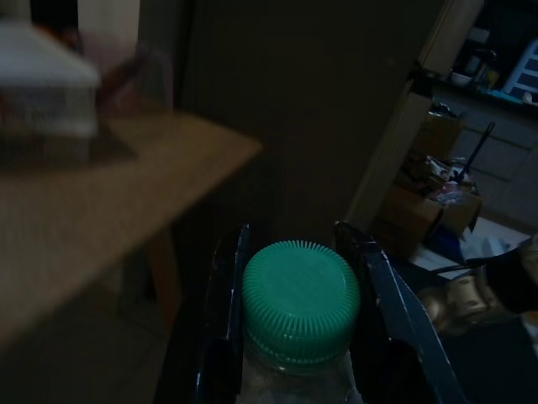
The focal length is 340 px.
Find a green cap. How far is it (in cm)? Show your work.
Location: (301, 298)
Edge pixels: (301, 241), (301, 370)
Size in the image = 370 - 241 = 129 px
Actual size ≈ 3.0 cm
Distance = focal length * actual size / size in the image = 340 * 3.0 / 129 = 7.9 cm
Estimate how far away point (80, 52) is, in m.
0.447
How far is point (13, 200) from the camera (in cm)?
28.0
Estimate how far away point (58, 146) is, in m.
0.354
